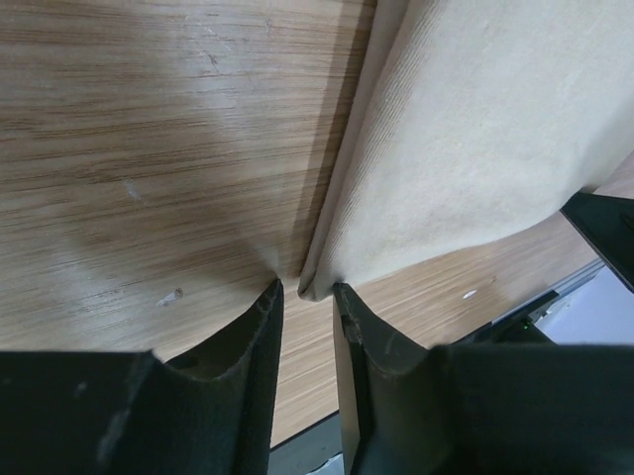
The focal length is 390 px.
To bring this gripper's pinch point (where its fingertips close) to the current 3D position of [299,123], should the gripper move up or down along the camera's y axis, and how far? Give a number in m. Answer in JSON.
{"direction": "up", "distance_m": 0.050}

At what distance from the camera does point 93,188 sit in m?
0.085

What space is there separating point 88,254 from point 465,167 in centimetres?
14.0

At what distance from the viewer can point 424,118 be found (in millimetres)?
125

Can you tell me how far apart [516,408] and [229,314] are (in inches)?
4.87

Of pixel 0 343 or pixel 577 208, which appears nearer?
pixel 0 343

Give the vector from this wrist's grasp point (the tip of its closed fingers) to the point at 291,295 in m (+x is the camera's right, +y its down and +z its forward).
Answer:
(-0.007, 0.005, 0.011)

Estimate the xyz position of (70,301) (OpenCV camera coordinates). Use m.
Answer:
(-0.065, 0.016, 0.101)

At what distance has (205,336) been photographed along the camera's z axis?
0.475ft

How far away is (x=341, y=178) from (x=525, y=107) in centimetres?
9.0

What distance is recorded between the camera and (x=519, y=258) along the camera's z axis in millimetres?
324

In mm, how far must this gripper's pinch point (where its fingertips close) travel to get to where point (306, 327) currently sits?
44

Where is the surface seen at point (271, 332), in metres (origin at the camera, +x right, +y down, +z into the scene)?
(-0.011, 0.022, 0.093)

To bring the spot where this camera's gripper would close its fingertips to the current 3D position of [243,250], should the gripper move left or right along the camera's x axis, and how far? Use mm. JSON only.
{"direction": "left", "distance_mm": 21}

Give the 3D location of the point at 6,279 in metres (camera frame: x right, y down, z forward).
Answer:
(-0.071, 0.009, 0.087)

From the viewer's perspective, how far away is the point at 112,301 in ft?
0.356

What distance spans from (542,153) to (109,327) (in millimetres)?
205

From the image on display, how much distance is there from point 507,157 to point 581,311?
67.9 cm

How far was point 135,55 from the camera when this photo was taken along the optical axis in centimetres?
7.3

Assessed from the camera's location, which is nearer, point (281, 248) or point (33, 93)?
point (33, 93)

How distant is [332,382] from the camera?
25.9 cm

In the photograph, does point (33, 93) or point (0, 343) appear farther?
point (0, 343)

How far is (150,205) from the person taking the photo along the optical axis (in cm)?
9.6

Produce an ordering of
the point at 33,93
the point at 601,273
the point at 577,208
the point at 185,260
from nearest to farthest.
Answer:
the point at 33,93 → the point at 185,260 → the point at 577,208 → the point at 601,273

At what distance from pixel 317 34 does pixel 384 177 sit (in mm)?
55

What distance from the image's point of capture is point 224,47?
81 mm

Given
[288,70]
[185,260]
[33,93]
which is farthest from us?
[185,260]
